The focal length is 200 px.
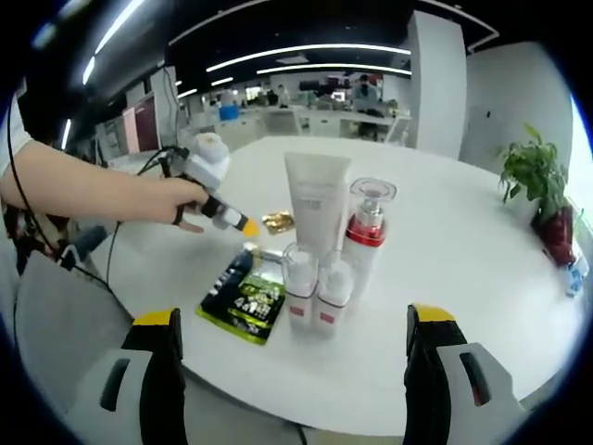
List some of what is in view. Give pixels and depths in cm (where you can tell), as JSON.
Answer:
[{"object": "white round table", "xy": [464, 278]}, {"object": "pump bottle", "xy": [365, 236], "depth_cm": 16.6}, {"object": "potted plant", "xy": [533, 176]}, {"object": "green-black sachet", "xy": [244, 303], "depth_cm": 25.2}, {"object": "white tube", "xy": [316, 197], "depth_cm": 17.8}]

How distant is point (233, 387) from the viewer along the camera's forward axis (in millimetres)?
155

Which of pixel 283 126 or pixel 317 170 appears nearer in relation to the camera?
pixel 317 170

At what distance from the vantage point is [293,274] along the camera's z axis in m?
0.162

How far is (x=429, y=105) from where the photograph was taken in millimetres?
1733

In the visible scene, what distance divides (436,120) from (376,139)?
1.168 m

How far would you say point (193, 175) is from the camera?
0.249 m

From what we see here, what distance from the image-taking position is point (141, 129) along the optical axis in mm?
532

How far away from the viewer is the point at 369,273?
18.7cm

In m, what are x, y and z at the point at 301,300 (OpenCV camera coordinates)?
(0.008, 0.072, 0.174)

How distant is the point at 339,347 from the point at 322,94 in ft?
15.526

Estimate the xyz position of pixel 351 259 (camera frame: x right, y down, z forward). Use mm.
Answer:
(50, 31, 162)

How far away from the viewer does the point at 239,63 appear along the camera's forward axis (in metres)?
3.482

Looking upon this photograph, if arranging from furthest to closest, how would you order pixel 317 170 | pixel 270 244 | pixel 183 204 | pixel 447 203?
pixel 447 203, pixel 270 244, pixel 183 204, pixel 317 170

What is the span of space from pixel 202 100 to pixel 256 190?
5035 millimetres

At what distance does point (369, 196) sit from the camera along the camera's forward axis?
151mm

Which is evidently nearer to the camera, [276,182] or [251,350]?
[251,350]

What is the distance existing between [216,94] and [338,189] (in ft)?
17.294
